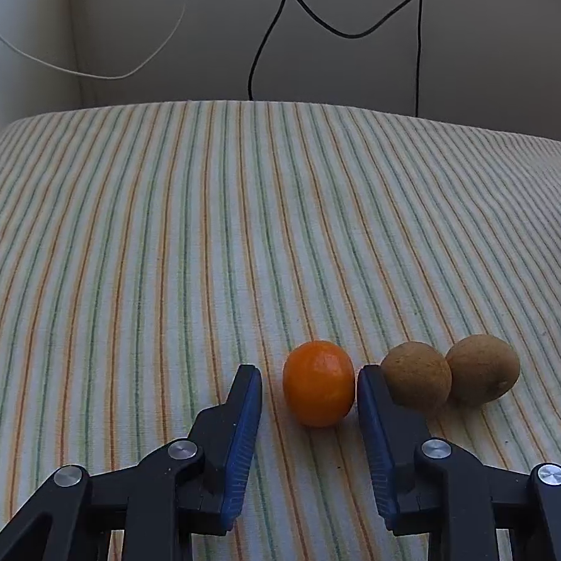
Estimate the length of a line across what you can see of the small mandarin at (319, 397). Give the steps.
Real span ≈ 2.7 cm
Endpoints: (319, 340), (319, 429)
Span in pixels = 429 − 340 = 89 px
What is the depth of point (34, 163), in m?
0.181
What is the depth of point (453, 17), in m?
0.363
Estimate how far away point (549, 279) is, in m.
0.178
